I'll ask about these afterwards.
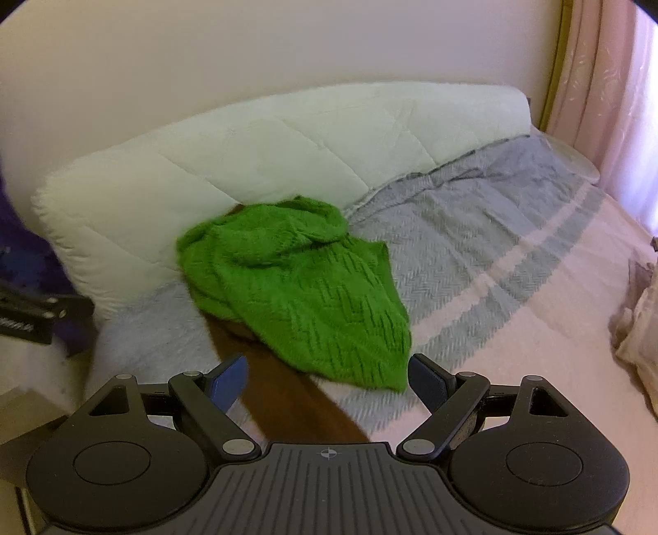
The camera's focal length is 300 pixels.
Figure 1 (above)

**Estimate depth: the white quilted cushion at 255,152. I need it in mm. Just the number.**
463

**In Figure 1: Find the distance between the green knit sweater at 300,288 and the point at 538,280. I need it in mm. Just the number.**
438

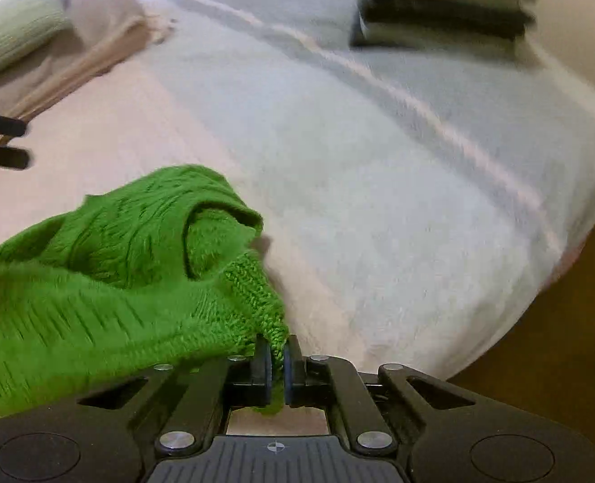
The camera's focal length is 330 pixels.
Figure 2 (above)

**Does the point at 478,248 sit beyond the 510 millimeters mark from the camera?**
no

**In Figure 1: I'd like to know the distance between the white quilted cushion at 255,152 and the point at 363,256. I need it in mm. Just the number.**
252

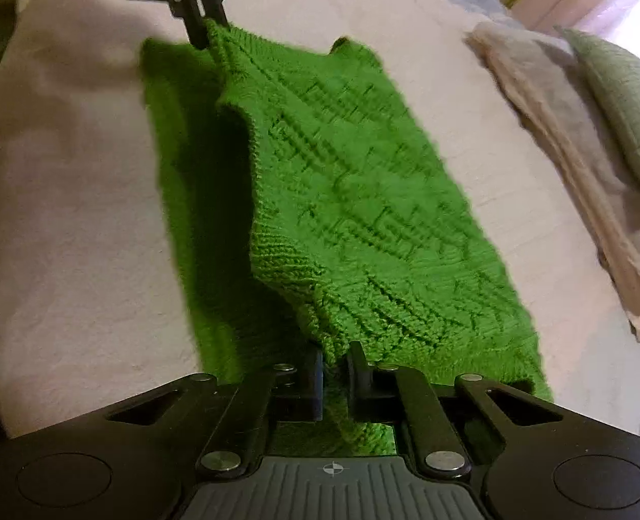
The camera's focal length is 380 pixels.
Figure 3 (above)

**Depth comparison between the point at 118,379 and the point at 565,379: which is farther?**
point at 565,379

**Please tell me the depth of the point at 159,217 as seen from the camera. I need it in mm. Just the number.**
194

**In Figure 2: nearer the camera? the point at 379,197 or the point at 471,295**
point at 471,295

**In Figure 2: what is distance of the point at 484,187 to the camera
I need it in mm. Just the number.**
364

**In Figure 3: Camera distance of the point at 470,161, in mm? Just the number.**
393

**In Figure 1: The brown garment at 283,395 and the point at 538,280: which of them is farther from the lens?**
point at 538,280

